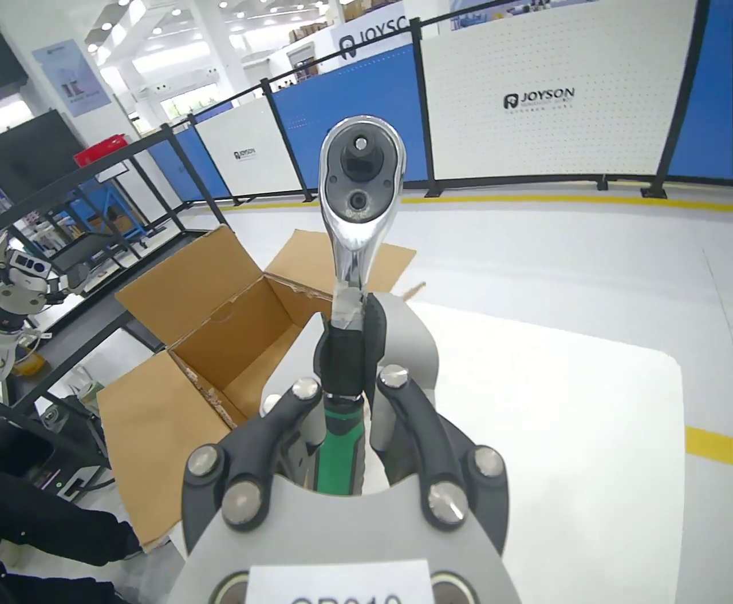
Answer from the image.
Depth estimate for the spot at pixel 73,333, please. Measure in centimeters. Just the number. 74.4
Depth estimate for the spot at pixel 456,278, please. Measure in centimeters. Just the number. 158.4
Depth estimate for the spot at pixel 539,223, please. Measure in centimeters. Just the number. 173.5
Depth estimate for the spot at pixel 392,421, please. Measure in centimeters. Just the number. 8.3
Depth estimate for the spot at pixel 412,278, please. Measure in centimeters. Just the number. 168.8
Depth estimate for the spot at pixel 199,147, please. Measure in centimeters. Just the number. 336.2
